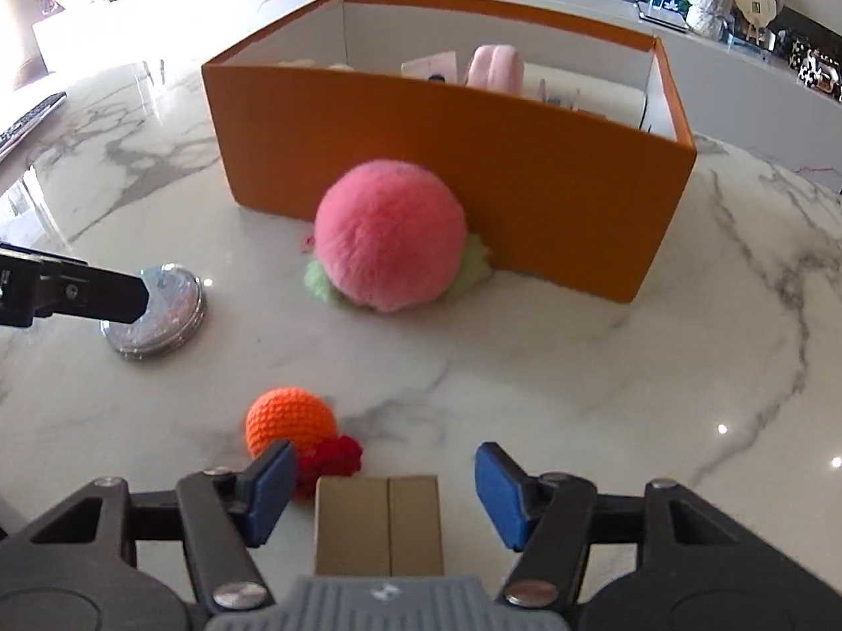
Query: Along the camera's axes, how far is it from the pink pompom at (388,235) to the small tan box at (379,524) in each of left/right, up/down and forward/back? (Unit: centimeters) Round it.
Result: left 0, down 11, back 8
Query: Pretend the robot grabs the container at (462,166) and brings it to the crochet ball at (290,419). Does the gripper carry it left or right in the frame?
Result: left
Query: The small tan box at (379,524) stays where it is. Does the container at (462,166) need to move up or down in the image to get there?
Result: down
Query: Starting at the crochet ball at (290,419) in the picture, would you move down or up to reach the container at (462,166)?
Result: up
